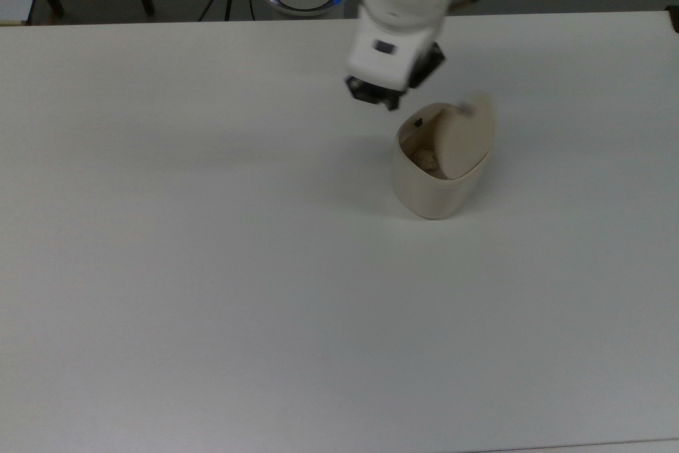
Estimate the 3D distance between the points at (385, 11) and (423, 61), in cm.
11.2
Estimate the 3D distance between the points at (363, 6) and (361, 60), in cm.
5.4
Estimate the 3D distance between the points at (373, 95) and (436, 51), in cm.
9.3
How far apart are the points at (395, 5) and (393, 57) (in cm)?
5.0
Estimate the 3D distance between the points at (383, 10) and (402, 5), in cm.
2.2
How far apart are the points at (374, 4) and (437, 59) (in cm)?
17.8
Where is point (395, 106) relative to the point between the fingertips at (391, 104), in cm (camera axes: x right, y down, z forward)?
0.4, 0.6, -1.5
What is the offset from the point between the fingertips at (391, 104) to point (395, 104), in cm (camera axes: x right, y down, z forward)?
0.5, 0.4, -1.8
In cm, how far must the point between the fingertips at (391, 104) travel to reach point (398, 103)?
2.2
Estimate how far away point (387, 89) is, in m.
0.70
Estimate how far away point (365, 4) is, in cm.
55.2
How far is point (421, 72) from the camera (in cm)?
71.3
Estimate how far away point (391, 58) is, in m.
0.56
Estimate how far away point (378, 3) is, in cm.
53.1
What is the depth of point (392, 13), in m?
0.53
